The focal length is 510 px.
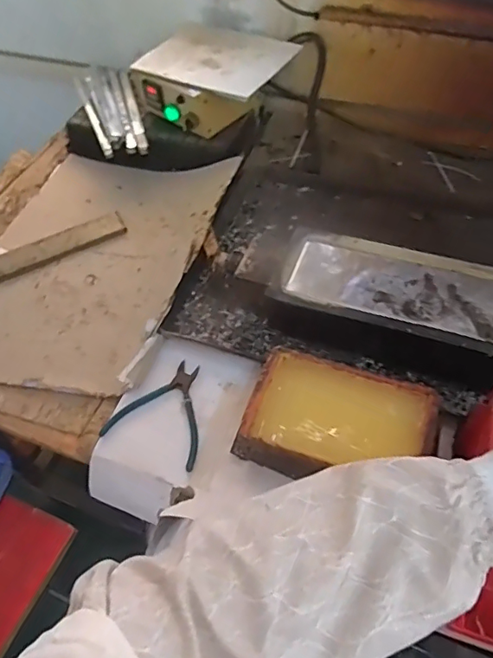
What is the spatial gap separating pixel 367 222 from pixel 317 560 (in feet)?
2.065

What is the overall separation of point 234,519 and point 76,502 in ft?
3.463

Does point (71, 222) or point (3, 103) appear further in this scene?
point (3, 103)

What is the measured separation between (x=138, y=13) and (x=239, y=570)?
1.125m

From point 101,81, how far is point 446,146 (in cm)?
71.9

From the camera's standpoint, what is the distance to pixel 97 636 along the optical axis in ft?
0.801

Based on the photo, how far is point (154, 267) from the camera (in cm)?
83.3

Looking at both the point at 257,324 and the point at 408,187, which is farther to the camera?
the point at 408,187

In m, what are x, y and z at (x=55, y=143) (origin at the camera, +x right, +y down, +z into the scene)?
(-0.398, -0.387, 1.061)

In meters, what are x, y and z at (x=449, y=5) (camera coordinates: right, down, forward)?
(0.338, -0.539, 0.848)

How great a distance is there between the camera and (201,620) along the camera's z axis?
0.912 feet

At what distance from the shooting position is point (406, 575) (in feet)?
0.970

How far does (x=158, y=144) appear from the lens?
0.931 m

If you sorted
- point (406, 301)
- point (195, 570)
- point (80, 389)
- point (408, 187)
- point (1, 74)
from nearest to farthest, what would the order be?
point (195, 570) → point (406, 301) → point (80, 389) → point (408, 187) → point (1, 74)

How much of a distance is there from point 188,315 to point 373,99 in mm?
607

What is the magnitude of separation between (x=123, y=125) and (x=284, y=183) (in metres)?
0.330

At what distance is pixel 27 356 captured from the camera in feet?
2.435

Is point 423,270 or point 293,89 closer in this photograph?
point 423,270

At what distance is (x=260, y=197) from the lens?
893 millimetres

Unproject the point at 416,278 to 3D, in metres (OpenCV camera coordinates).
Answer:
(0.221, -0.066, 0.663)

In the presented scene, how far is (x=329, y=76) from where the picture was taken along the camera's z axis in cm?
99.1

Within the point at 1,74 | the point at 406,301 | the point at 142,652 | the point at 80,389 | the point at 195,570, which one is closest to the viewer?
the point at 142,652

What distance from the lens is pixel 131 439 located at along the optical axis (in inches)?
24.75
